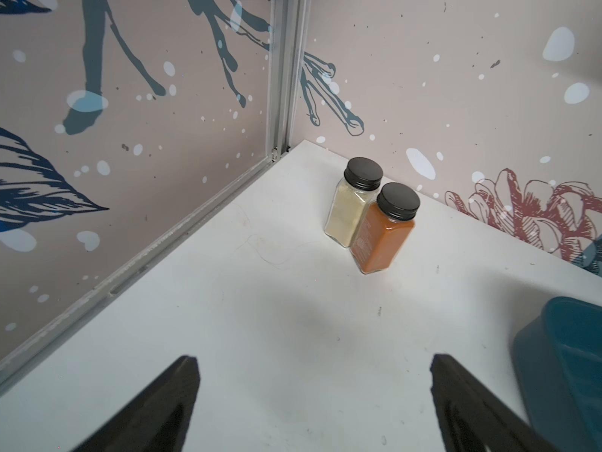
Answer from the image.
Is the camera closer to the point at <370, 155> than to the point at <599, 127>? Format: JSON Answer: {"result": false}
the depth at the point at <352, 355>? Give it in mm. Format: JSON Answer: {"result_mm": 253}
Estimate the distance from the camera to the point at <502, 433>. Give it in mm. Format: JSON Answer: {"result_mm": 59}
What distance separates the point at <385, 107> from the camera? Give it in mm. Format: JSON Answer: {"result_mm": 402}
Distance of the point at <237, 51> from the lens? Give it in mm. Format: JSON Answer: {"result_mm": 350}
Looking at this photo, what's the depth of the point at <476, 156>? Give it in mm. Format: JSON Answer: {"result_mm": 380}
